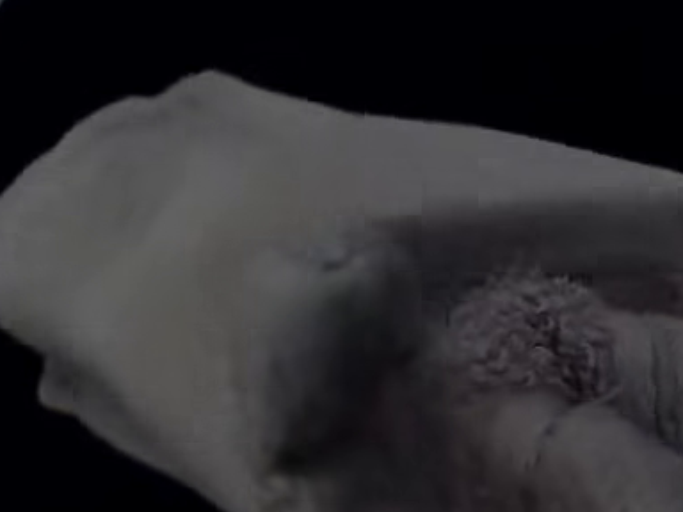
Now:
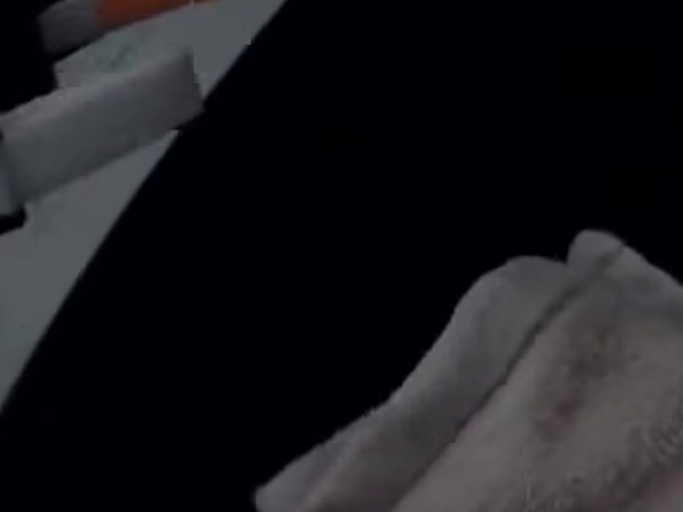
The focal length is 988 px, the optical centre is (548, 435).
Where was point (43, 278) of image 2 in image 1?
out of view
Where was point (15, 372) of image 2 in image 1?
out of view
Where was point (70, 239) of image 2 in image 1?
out of view
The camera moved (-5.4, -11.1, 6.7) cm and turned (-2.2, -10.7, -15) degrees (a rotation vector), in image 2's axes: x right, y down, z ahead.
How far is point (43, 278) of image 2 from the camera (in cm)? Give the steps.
Same point in image 1: out of view, so can't triangulate
Depth ≈ 48.5 cm
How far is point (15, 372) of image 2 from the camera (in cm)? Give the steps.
Same point in image 1: out of view, so can't triangulate
Depth ≈ 47.7 cm
